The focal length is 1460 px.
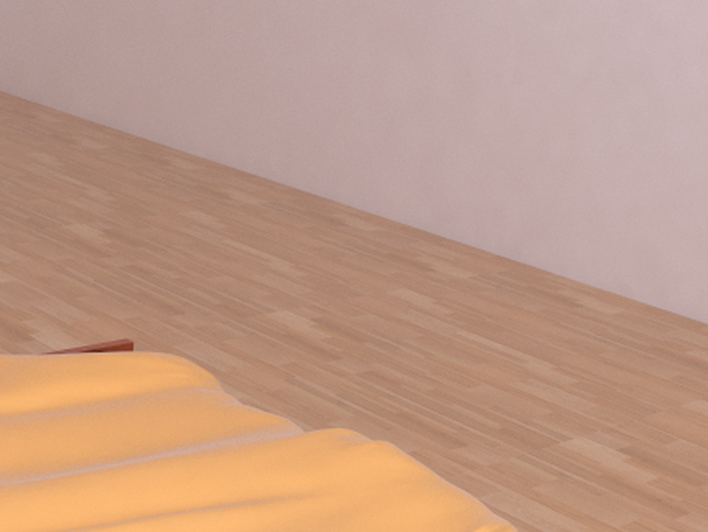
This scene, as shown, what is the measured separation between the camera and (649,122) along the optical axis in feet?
11.2

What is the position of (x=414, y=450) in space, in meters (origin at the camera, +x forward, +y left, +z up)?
(2.50, -0.10, -0.31)

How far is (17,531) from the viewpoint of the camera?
1348mm

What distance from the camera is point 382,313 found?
323 centimetres

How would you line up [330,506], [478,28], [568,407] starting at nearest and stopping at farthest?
[330,506], [568,407], [478,28]

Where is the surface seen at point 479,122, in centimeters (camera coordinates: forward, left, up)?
(381, -33, 38)

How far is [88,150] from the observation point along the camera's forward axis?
465 centimetres

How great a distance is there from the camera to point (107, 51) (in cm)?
504

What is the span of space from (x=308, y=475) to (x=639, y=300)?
2.14 m

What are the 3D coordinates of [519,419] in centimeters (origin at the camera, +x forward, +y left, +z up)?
(268, -30, -27)

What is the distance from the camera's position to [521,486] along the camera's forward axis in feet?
7.85

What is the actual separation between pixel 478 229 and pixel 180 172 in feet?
3.50

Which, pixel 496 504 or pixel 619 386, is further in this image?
pixel 619 386

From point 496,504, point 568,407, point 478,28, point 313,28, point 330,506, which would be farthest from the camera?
point 313,28

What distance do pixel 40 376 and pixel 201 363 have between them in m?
1.10

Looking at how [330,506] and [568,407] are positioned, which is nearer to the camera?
[330,506]

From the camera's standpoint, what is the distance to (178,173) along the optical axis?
4.44 m

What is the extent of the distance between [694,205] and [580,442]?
3.17ft

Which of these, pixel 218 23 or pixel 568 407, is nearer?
pixel 568 407

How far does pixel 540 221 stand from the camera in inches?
146

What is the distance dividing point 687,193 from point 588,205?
288mm

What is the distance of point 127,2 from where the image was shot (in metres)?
4.92

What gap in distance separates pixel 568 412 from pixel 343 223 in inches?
54.8
